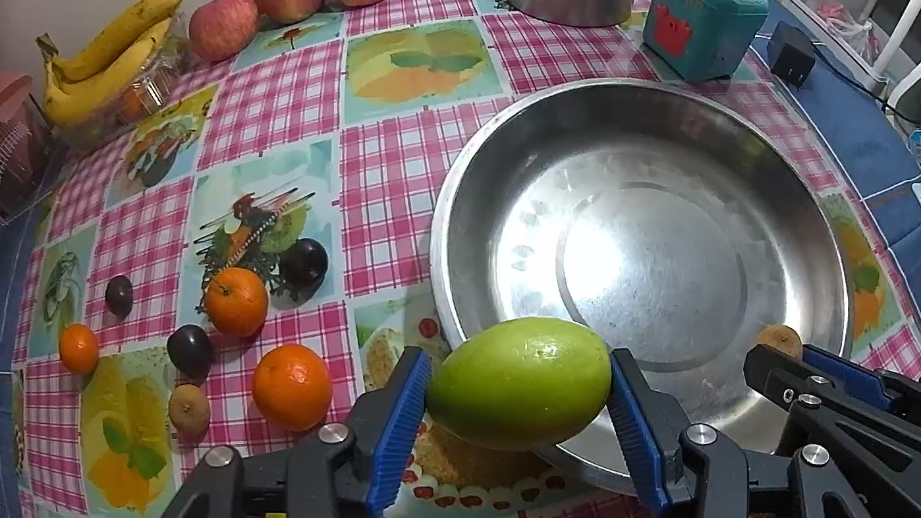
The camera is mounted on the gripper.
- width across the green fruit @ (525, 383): 4.9 cm
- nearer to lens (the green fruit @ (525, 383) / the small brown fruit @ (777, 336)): the green fruit
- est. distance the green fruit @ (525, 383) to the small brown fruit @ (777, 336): 12.3 cm
